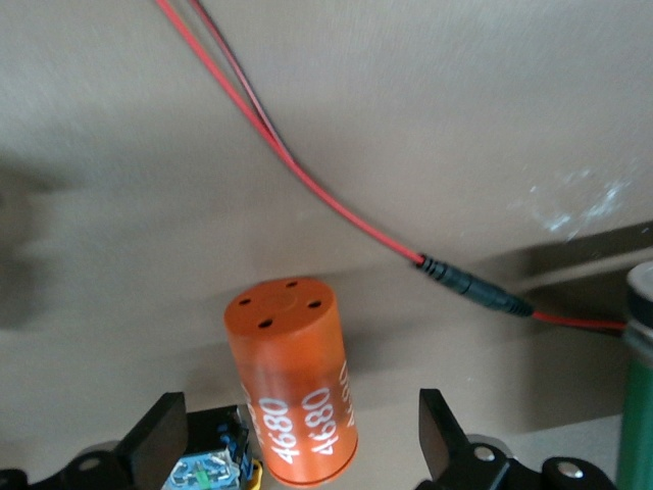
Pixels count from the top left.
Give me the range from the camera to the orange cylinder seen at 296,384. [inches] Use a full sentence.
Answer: The depth of the orange cylinder seen at 296,384 is 5.8 inches.
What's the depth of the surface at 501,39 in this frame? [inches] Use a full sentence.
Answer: The depth at the surface at 501,39 is 5.6 inches.
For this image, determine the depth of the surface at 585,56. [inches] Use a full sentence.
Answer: The surface at 585,56 sits 5.8 inches from the camera.
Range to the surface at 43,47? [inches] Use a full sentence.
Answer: The estimated depth of the surface at 43,47 from the camera is 5.4 inches.
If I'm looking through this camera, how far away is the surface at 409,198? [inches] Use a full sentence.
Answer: The estimated depth of the surface at 409,198 from the camera is 6.5 inches.
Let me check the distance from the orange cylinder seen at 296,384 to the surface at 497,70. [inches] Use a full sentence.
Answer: The distance of the orange cylinder seen at 296,384 from the surface at 497,70 is about 5.5 inches.
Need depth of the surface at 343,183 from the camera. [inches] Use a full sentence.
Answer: The picture puts the surface at 343,183 at a depth of 6.4 inches.
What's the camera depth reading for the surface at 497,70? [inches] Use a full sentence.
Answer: From where the picture was taken, the surface at 497,70 is about 5.8 inches away.
